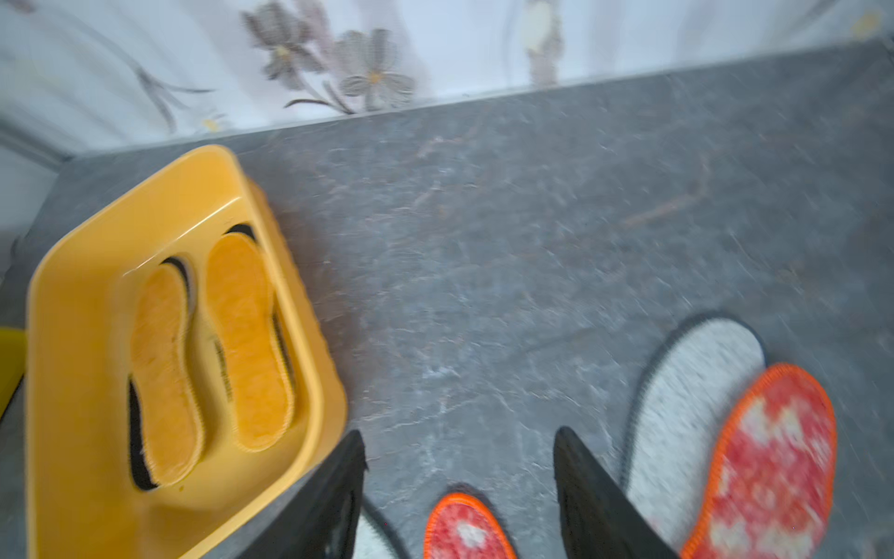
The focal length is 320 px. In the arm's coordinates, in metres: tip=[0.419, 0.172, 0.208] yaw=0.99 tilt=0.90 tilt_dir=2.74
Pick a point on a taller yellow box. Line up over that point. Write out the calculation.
Taller yellow box: at (91, 515)
Going straight down, the gripper lands at: (504, 432)
Error right in the image ≈ -0.343 m
Error up in the image ≈ -0.064 m
Image right, in the arm's axes = (cos(yaw), sin(yaw)) = (cos(0.99), sin(0.99)) = (0.549, 0.836)
Image up, in the arm's axes = (-sin(yaw), cos(yaw)) = (-0.836, 0.549)
Move = error right · image right + error up · image up = -0.343 · (0.549, 0.836) + (-0.064) · (-0.836, 0.549) = (-0.135, -0.322) m
Target = tip + move = (0.419, 0.172) + (-0.135, -0.322) = (0.284, -0.150) m
Distance to move = √((-0.135)² + (-0.322)²) = 0.349 m
Lined up before moving (within 0.02 m)? 0.349 ≥ 0.02, so no
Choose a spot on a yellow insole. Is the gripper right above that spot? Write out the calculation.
Yellow insole: at (237, 289)
Going straight down, the gripper lands at: (504, 432)
Error right in the image ≈ -0.269 m
Error up in the image ≈ 0.122 m
Image right, in the arm's axes = (cos(yaw), sin(yaw)) = (cos(0.99), sin(0.99)) = (0.549, 0.836)
Image up, in the arm's axes = (-sin(yaw), cos(yaw)) = (-0.836, 0.549)
Move = error right · image right + error up · image up = -0.269 · (0.549, 0.836) + 0.122 · (-0.836, 0.549) = (-0.250, -0.158) m
Target = tip + move = (0.419, 0.172) + (-0.250, -0.158) = (0.169, 0.014) m
Distance to move = √((-0.250)² + (-0.158)²) = 0.296 m
Lined up (within 0.02 m)? 0.296 ≥ 0.02, so no
